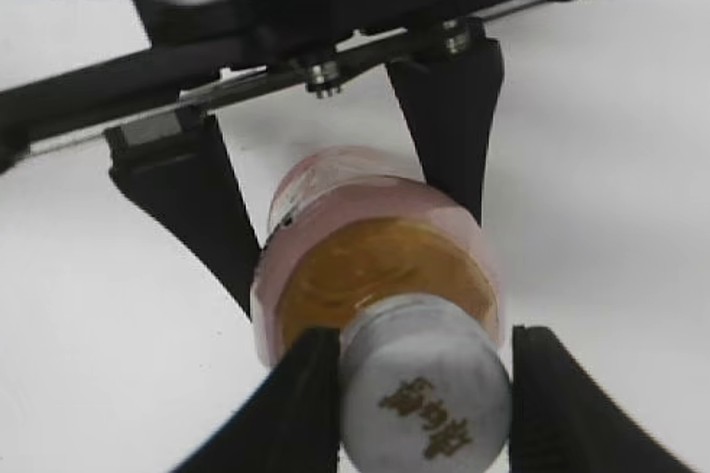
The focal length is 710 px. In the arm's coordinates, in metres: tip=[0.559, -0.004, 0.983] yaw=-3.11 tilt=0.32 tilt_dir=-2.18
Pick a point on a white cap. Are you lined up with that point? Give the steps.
White cap: pixel (425, 411)
Spot straight below the gripper: (427, 381)
Offset right in the image ~ -0.002 m
Offset up in the image ~ 0.000 m
Image right, in the arm's axes = (cos(yaw), sin(yaw)) = (cos(-3.11), sin(-3.11)) = (-1.000, -0.032)
Image up, in the arm's axes = (-sin(yaw), cos(yaw)) = (0.032, -1.000)
Move = offset right * image right + offset up * image up = -0.002 * (-1.000, -0.032) + 0.000 * (0.032, -1.000) = (0.002, 0.000) m
Target = tip + move = (0.559, -0.004) + (0.002, 0.000) = (0.561, -0.004) m
Distance to move = sqrt(0.002**2 + 0.000**2) = 0.002 m
Lined up (within 0.02 m)? 0.002 < 0.02, so yes
